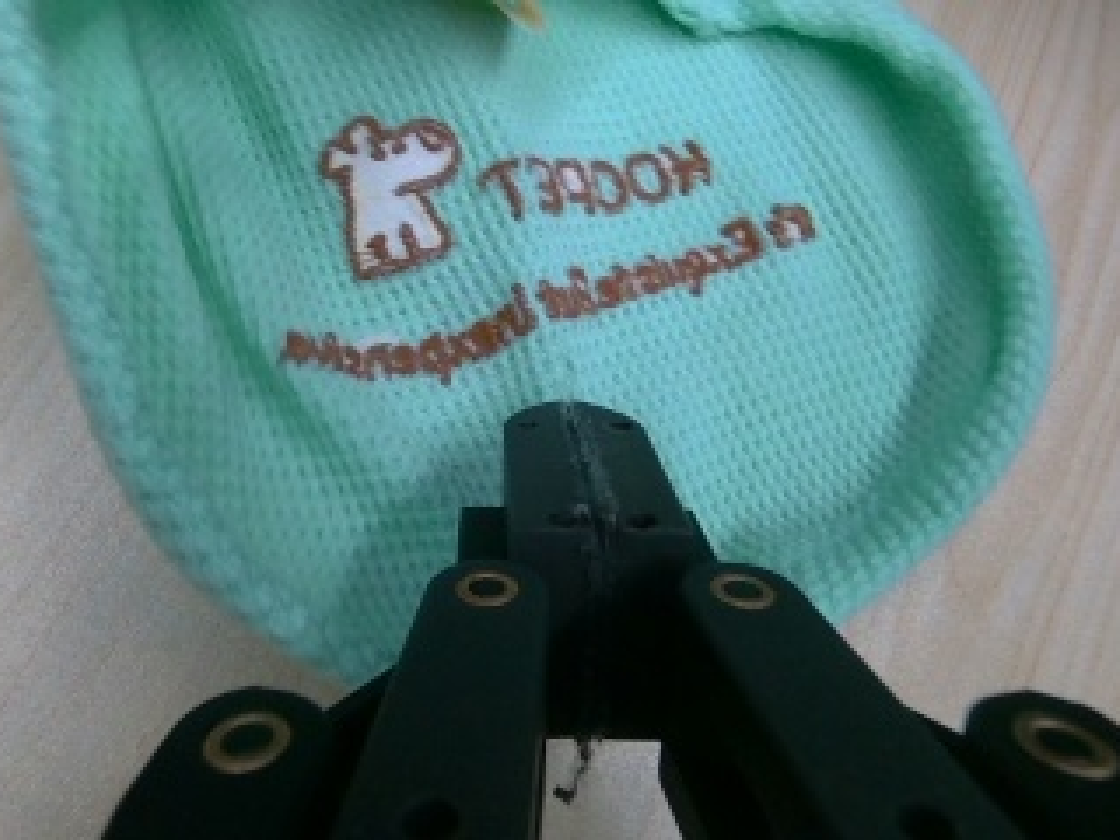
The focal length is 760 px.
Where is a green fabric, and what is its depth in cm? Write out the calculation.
Position in the image: (652, 134)
Opposite edges: (68, 339), (1048, 339)
Apparent size = 1048 − 68 = 980 px
True size ≈ 13.6 cm
Distance = focal length × true size / apparent size = 760 × 13.6 / 980 = 10.5 cm
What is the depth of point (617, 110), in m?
0.112
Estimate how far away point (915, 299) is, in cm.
11.6
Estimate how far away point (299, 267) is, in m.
0.096
